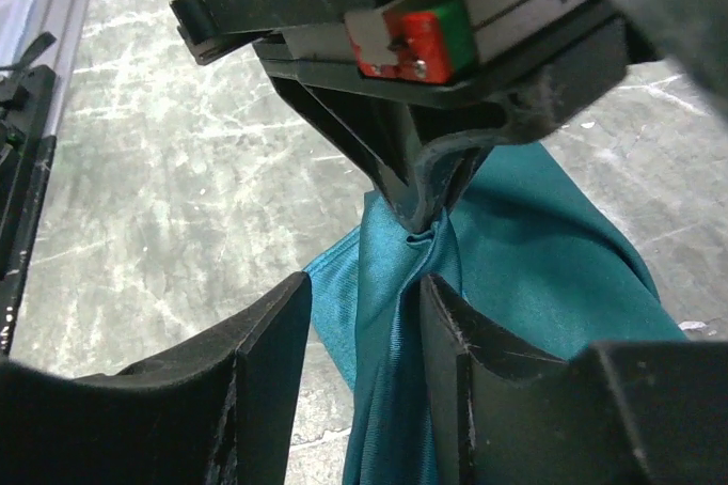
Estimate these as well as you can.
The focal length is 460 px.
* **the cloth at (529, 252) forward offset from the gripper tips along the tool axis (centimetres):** 3
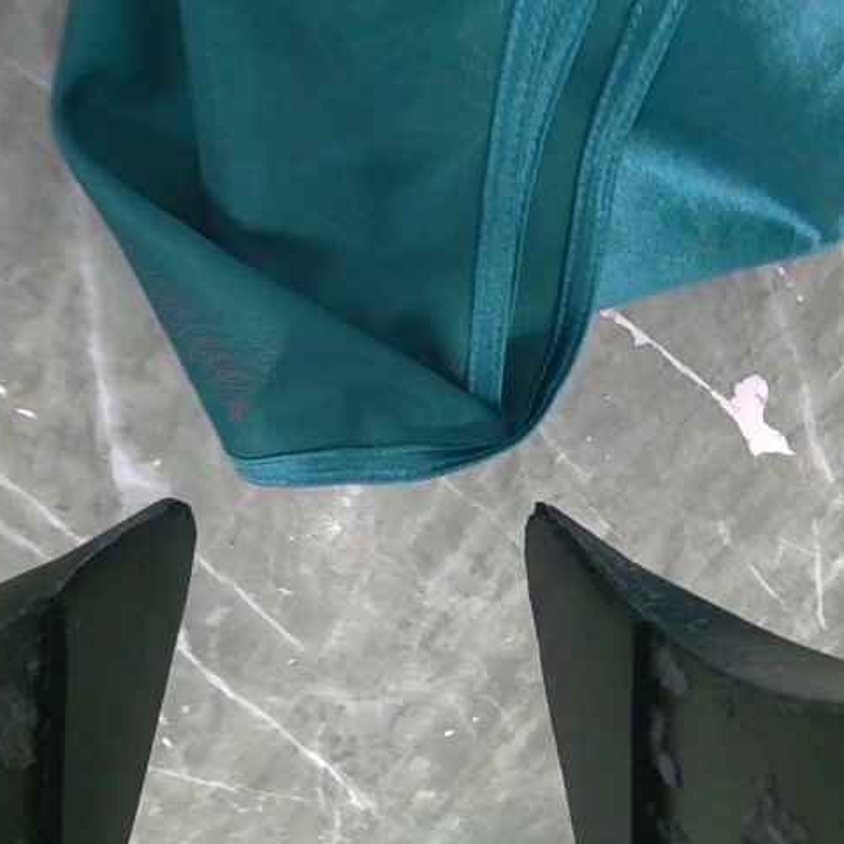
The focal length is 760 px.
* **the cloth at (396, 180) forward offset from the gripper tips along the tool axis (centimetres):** 7
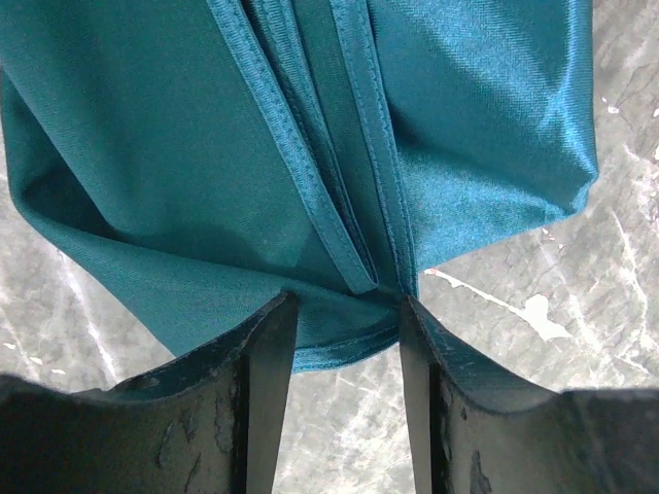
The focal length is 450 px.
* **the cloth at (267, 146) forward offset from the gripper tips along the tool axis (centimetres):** 3
